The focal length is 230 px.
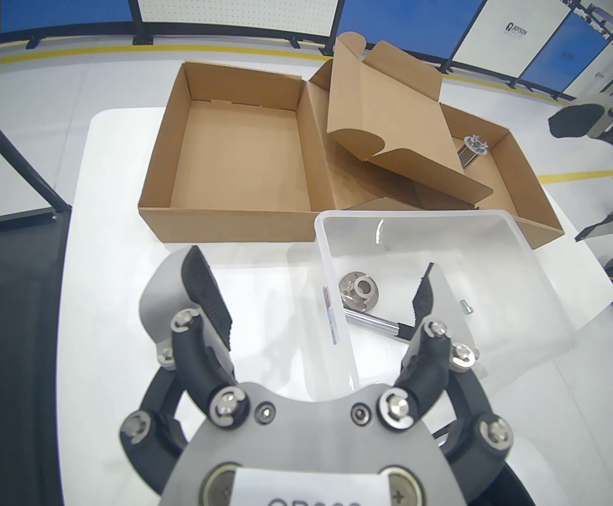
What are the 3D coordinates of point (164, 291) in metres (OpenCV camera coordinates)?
(-0.053, 0.014, 0.088)

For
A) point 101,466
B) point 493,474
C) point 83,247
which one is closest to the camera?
point 493,474

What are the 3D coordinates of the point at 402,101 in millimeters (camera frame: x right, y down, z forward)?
(196, -295, 429)

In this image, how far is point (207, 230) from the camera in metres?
0.287

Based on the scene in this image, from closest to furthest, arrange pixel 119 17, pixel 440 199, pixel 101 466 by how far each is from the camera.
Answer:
pixel 101 466
pixel 440 199
pixel 119 17

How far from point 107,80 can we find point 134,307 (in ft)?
5.785

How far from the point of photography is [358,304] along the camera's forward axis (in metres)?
0.308

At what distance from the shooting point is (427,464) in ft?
0.171

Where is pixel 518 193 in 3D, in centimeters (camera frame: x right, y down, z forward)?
(49.0, -13.9, 48.7)

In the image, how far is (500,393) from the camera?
1.001 feet

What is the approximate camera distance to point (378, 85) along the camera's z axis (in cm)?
42.4

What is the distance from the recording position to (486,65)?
2.186 metres

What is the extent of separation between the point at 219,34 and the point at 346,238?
6.967 feet

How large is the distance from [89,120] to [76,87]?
33.5 cm

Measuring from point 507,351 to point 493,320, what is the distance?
0.155 ft

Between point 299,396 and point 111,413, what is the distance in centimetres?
19.7

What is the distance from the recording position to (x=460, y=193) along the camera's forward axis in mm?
334

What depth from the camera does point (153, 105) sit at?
48.29 inches

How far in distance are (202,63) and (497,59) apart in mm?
3303

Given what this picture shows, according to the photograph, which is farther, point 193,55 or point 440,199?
point 193,55

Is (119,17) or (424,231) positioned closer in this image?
(424,231)

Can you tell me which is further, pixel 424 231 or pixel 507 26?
pixel 507 26

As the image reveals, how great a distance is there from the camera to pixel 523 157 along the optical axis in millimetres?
481
